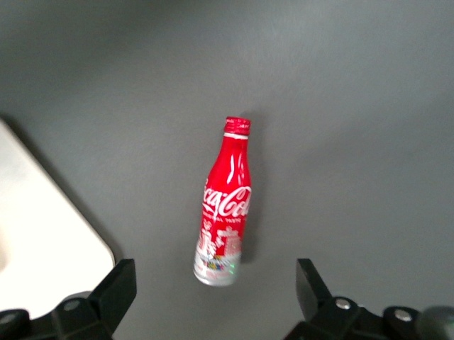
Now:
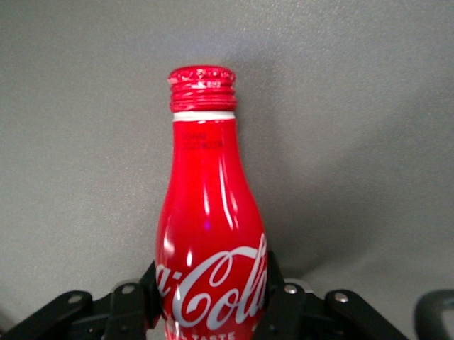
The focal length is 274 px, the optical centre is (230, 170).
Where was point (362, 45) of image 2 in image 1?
[300, 116]
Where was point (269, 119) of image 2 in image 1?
[259, 139]
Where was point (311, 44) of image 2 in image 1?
[281, 112]
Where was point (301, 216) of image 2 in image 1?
[266, 182]
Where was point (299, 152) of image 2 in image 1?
[269, 155]
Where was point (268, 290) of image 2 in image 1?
on the gripper
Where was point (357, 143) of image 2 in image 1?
[293, 155]
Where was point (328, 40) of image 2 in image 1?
[288, 112]
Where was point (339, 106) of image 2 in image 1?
[288, 138]
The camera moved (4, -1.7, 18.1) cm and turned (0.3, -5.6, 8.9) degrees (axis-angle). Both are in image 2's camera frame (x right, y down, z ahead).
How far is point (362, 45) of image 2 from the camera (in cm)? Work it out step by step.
In image 1: (300, 116)
Lens distortion: small
With the camera's turn undone = (300, 116) rotated by (-0.3, 5.6, -8.9) degrees = (320, 103)
Parallax in y = 103 - 45 = 58 px
Pixels from centre = 103 - 170 = -67 px
Depth = (focal length * move down - pixels from centre * move ahead) / parallax = (274 * (-1.7) - (-67) * 18.1) / 58 = (-465.8 - (-1212.7)) / 58 = 746.9 / 58 = 12.9 cm
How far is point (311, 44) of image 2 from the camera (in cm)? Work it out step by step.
In image 1: (281, 112)
Lens distortion: small
With the camera's turn undone = (281, 112) rotated by (-0.3, 5.6, -8.9) degrees = (299, 103)
Parallax in y = 103 - 44 = 59 px
Pixels from centre = 103 - 170 = -67 px
Depth = (focal length * move down - pixels from centre * move ahead) / parallax = (274 * (-1.7) - (-67) * 18.1) / 59 = (-465.8 - (-1212.7)) / 59 = 746.9 / 59 = 12.7 cm
